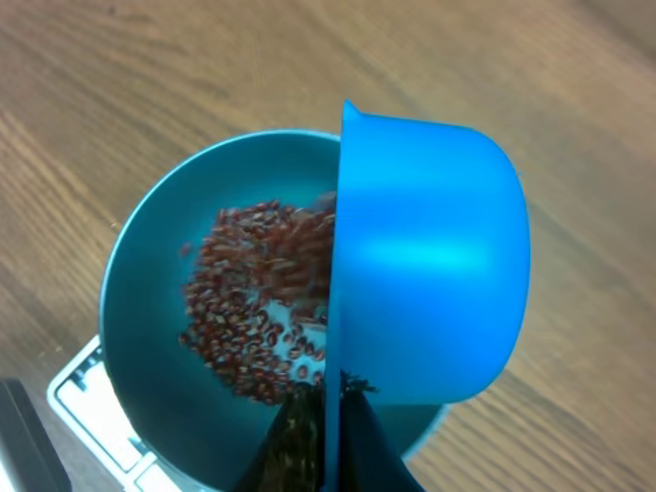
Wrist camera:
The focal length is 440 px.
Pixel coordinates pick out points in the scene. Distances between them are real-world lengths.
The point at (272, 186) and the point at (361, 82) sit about 131 mm from each other.
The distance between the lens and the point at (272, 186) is 254 mm.
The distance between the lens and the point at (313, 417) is 75 mm.
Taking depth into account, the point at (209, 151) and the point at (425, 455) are 234 mm apart.
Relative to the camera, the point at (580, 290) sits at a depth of 312 mm.
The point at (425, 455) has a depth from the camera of 291 mm.
